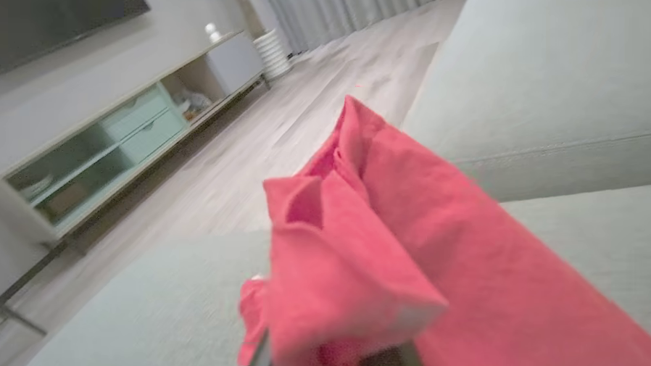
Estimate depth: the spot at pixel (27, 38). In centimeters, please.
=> ~184.5 centimeters.
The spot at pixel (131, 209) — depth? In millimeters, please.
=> ~2009 millimeters.
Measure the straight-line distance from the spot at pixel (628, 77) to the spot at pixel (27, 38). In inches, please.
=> ~95.5 inches.
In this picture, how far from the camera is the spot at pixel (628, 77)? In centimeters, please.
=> ~37.8 centimeters.
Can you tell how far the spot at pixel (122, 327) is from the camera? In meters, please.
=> ~0.368 meters.
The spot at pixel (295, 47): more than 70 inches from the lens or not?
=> Yes.
